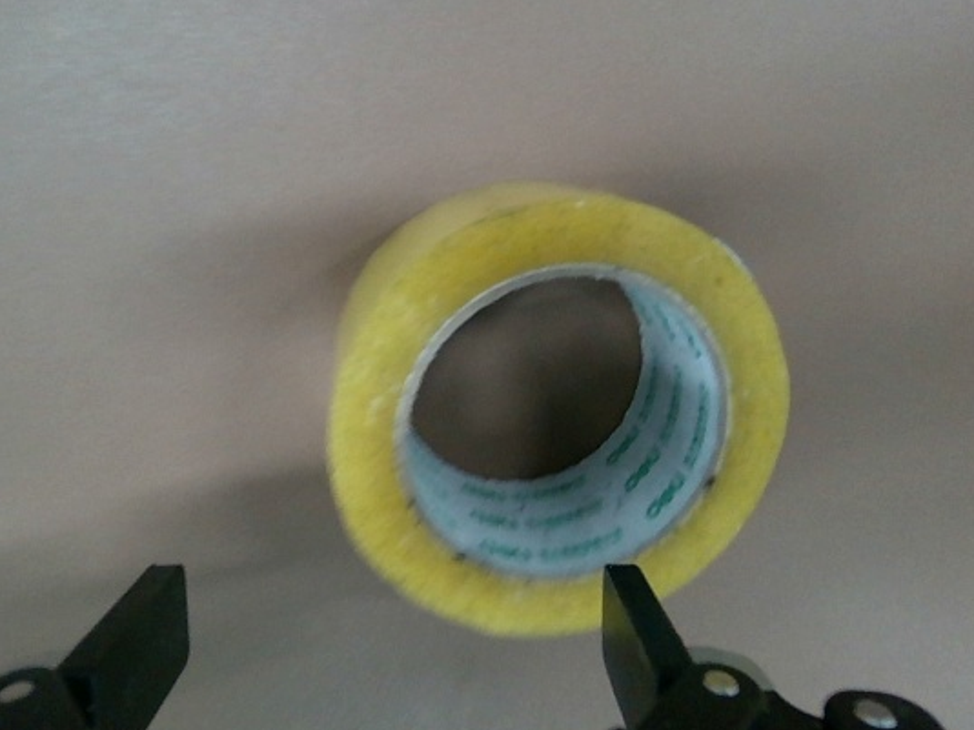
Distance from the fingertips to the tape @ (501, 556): 3 centimeters.
